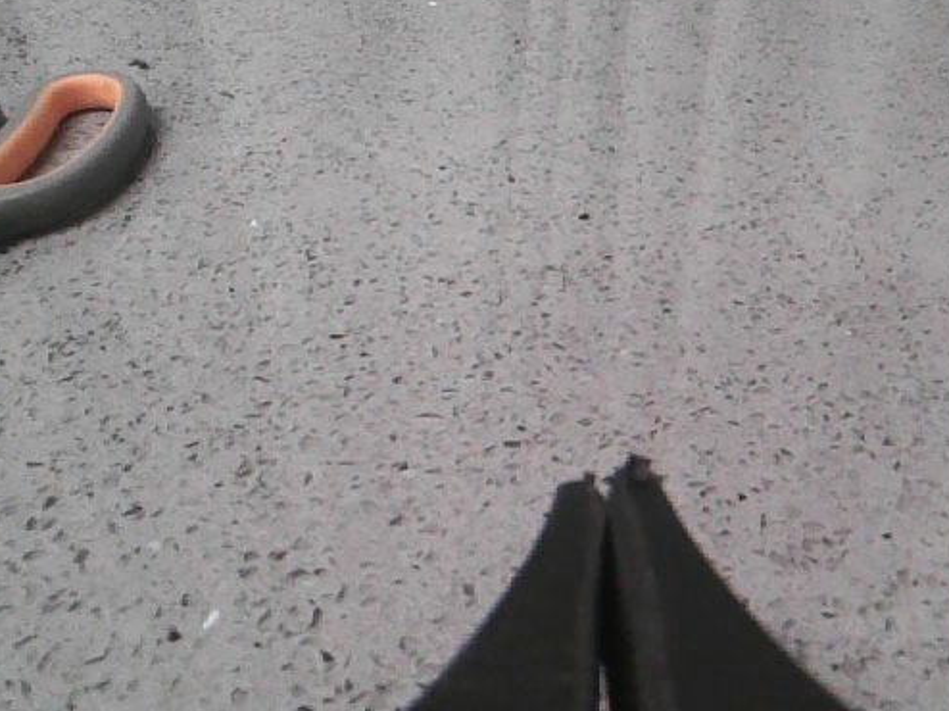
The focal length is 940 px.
> Vertically, in the gripper's view, how far is the scissors at 31,204 from the jaws' center line? No need to be exact.
up by 11 mm
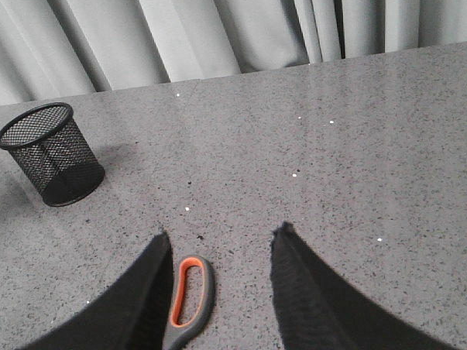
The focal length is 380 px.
> Vertically, in the gripper's view, how far is the scissors at 179,334 from the jaws' center line? No need to be exact.
down by 154 mm
